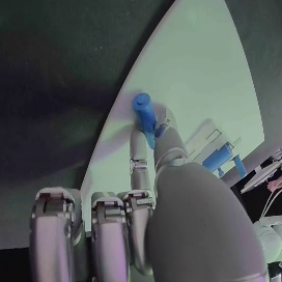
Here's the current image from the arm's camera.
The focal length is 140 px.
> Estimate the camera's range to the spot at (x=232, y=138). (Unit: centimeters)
20.9 cm
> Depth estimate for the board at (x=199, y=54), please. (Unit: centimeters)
9.7 cm
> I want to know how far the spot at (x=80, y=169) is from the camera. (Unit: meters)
0.146 m
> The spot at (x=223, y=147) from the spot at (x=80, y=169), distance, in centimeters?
18.2 cm
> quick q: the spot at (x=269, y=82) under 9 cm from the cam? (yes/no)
no
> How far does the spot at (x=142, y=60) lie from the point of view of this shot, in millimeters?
90 mm
